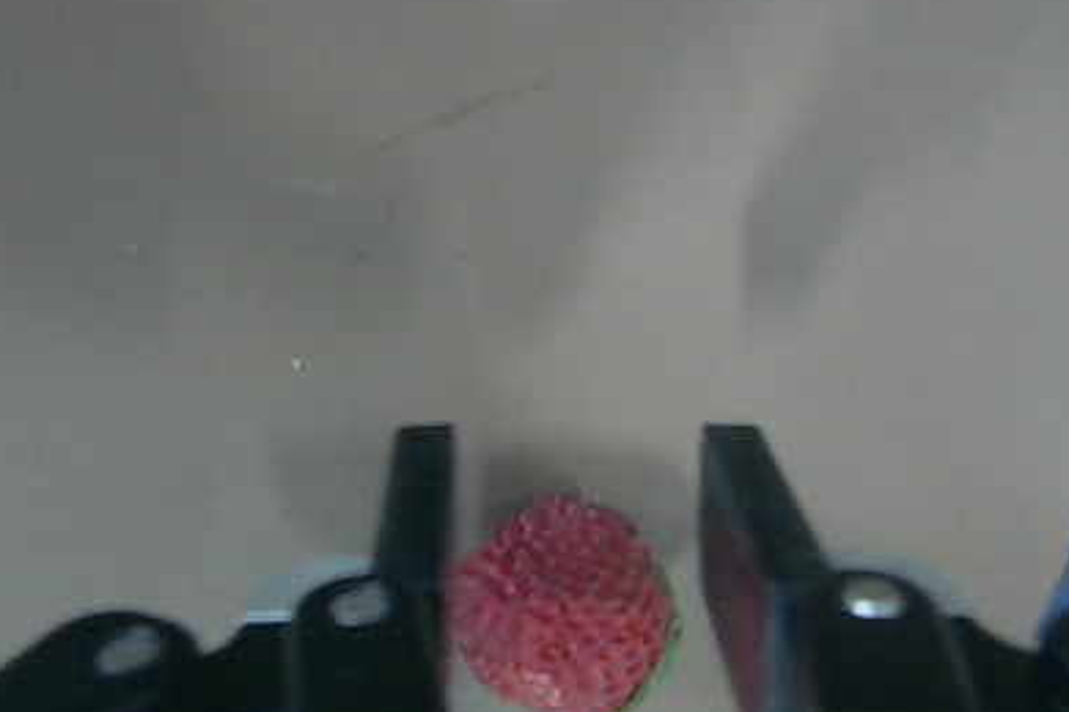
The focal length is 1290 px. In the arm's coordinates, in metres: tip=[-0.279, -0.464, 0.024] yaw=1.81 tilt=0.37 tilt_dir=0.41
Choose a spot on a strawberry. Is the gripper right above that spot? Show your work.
Strawberry: pixel (559, 606)
Going straight down, the gripper lands at: (557, 356)
Error right in the image: about -0.002 m
Error up in the image: about -0.021 m
Image right, in the arm's axes = (cos(yaw), sin(yaw)) = (cos(1.81), sin(1.81)) = (-0.237, 0.972)
Image up, in the arm's axes = (-sin(yaw), cos(yaw)) = (-0.972, -0.237)
Move = error right * image right + error up * image up = -0.002 * (-0.237, 0.972) + (-0.021) * (-0.972, -0.237) = (0.021, 0.003) m
New position = tip + move = (-0.279, -0.464) + (0.021, 0.003) = (-0.258, -0.461) m
Distance to move = sqrt(0.021^2 + 0.003^2) = 0.021 m
Lined up (within 0.02 m)? 0.021 >= 0.02, so no
